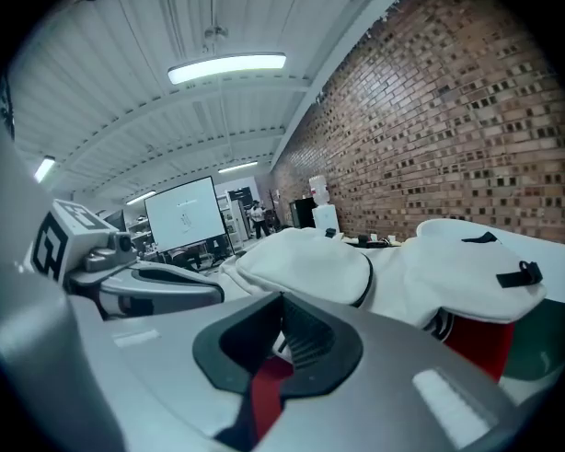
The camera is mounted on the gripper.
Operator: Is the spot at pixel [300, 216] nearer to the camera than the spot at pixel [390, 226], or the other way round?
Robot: The spot at pixel [390, 226]
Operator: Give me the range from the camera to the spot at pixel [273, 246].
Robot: 0.35 meters
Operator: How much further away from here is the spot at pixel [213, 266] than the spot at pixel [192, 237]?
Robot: 1.31 meters
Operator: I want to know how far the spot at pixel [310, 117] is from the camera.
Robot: 1.86 meters
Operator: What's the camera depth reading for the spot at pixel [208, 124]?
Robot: 2.10 meters
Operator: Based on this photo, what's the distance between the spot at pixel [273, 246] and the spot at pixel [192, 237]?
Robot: 1.99 meters
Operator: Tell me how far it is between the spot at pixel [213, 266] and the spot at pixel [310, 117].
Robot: 3.72 meters
